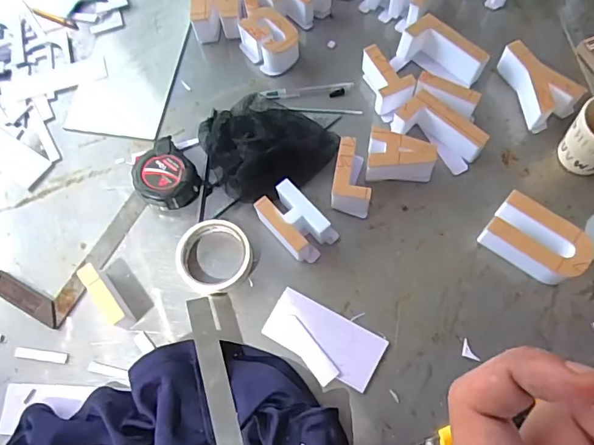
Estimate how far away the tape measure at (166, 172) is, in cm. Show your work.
Endpoints: (144, 152), (188, 204)
True span ≈ 8.8 cm
Apparent span = √((188 − 144)² + (204 − 152)²) = 68 px
Focal length ≈ 470 px
Distance from the camera = focal length × true span / apparent span = 470 × 8.8 / 68 = 60.8 cm
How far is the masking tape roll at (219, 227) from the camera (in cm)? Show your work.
Endpoints: (174, 258), (252, 258)
True span ≈ 9.5 cm
Apparent span = 252 − 174 = 78 px
Distance from the camera = focal length × true span / apparent span = 470 × 9.5 / 78 = 57.2 cm
